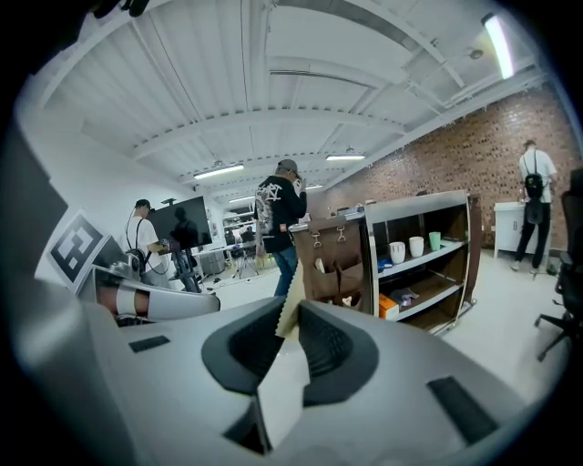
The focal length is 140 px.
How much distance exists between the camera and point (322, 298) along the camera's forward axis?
1.853 ft

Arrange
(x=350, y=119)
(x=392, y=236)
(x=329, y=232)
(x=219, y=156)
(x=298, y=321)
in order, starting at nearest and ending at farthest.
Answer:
(x=298, y=321)
(x=329, y=232)
(x=392, y=236)
(x=350, y=119)
(x=219, y=156)

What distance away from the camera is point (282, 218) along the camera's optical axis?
1.06 m

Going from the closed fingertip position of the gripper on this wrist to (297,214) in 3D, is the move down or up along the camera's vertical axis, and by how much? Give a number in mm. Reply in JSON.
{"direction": "up", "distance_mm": 191}

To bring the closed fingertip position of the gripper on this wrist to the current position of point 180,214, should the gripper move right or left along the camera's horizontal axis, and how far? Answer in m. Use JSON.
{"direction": "left", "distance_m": 1.688}

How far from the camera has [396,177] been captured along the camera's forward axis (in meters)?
2.81

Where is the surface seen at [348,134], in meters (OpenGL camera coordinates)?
(1.280, 2.265, -2.667)

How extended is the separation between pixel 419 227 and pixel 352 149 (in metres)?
2.85

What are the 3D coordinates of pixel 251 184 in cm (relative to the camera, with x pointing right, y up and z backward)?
(-139.0, 160.3, -438.9)

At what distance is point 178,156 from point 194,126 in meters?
1.10

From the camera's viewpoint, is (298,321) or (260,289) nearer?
(298,321)

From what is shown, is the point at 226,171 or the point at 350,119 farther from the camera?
the point at 226,171

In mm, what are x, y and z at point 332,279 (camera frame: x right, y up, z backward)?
(152, -188, -510)

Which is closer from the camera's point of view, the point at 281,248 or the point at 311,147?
the point at 281,248

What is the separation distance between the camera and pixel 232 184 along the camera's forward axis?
14.047 ft

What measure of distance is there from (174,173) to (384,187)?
5.69 m

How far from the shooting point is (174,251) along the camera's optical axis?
1.75m

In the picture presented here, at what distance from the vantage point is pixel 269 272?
3061mm

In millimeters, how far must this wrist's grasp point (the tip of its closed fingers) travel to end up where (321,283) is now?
465

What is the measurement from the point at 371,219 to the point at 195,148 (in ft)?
10.83

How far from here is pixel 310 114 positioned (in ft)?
6.08

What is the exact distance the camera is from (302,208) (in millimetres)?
1083

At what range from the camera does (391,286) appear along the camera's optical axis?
780 millimetres

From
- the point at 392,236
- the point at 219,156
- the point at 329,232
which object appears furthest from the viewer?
the point at 219,156

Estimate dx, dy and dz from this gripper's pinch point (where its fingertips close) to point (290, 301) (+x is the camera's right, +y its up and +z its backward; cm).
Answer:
(0.5, 0.1, 1.1)

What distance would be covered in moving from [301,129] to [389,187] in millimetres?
2606

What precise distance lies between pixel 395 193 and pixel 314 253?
3.60 metres
